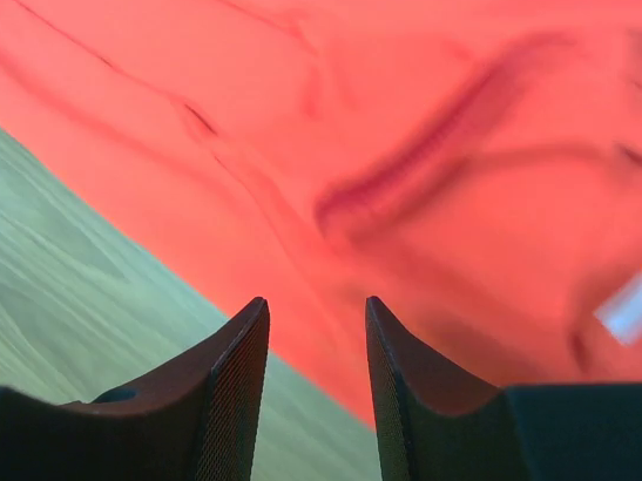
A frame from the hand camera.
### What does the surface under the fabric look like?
pale greenish wood grain

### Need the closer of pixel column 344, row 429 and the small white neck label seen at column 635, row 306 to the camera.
The small white neck label seen at column 635, row 306 is the nearer one.

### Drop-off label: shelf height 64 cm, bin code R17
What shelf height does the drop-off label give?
64 cm

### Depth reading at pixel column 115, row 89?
About 27.5 centimetres.

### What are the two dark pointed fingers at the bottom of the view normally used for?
gripping and picking things up

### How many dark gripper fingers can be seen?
two

